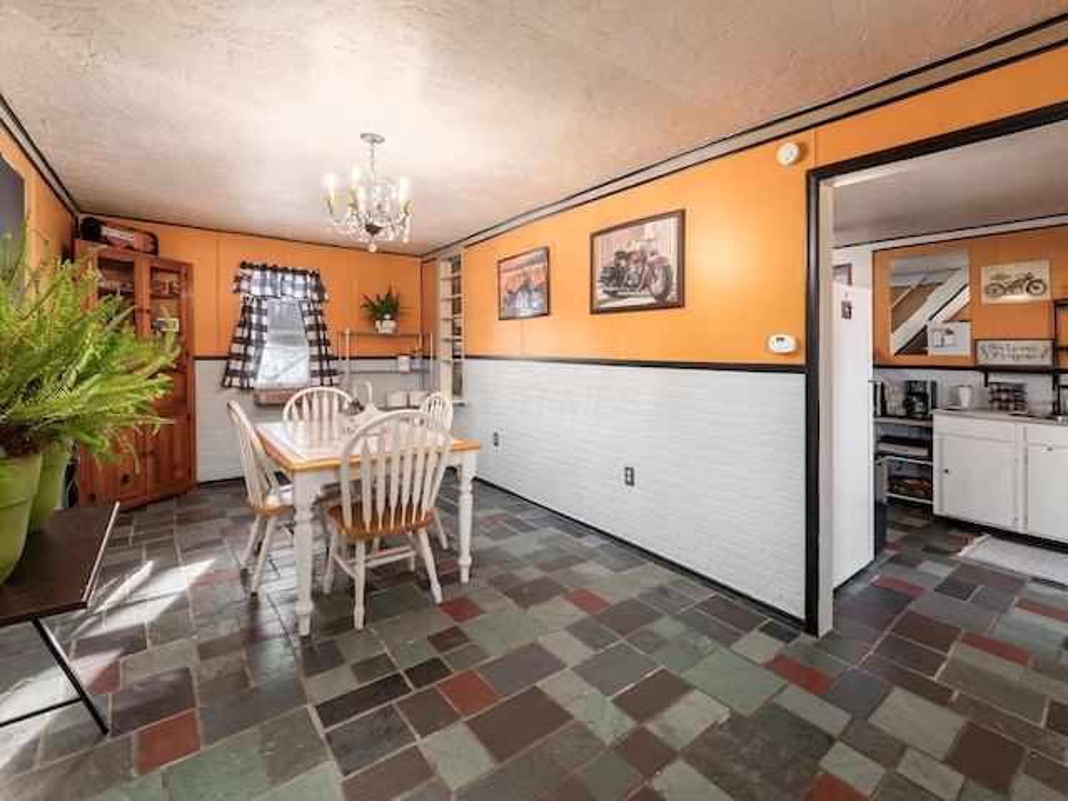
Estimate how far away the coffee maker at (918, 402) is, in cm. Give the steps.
Edges: (918, 380), (918, 419)
True size ≈ 33.8 cm
Size in the image = 419 − 380 = 39 px
Focal length ≈ 510 px
Distance from the camera = focal length × true size / size in the image = 510 × 33.8 / 39 = 442.0 cm
